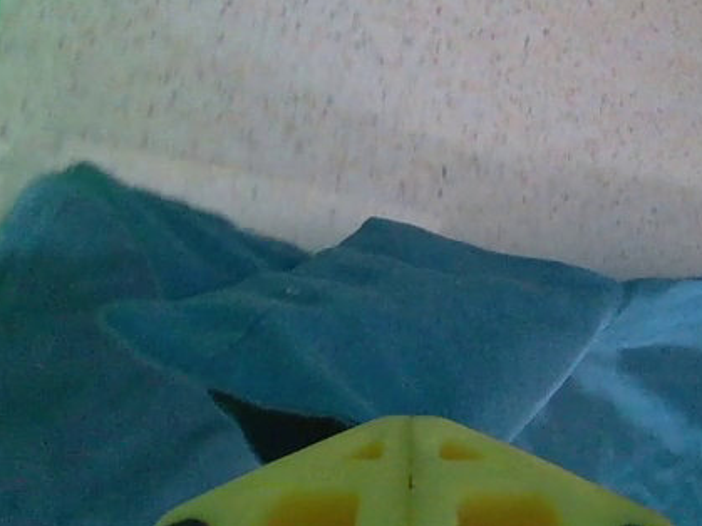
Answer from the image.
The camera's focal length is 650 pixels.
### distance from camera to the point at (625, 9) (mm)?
402 millimeters.

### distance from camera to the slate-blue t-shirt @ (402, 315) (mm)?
226 millimeters.

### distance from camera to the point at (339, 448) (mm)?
82 millimeters.

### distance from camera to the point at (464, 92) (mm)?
326 millimeters.

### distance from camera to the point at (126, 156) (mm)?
243 millimeters.

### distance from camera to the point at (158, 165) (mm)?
248 millimeters.

